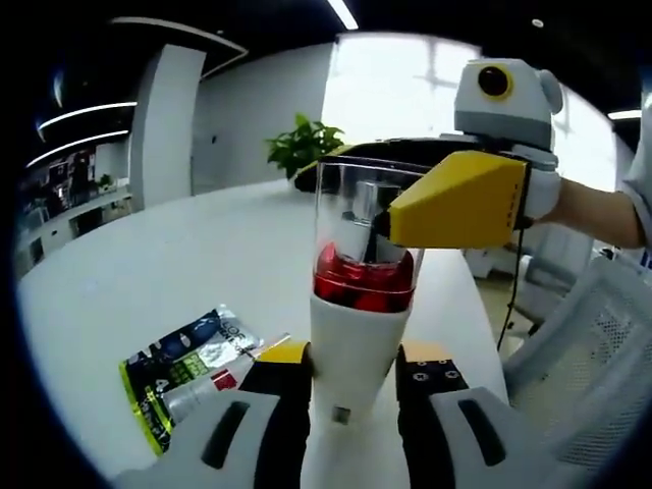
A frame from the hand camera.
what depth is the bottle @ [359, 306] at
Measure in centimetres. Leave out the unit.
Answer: 7.1
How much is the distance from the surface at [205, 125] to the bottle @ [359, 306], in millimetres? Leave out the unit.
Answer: 3493
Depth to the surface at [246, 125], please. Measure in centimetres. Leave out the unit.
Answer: 215.4
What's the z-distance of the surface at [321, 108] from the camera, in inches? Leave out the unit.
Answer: 78.1
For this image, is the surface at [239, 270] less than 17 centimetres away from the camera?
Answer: No.
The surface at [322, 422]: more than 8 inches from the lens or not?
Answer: No.
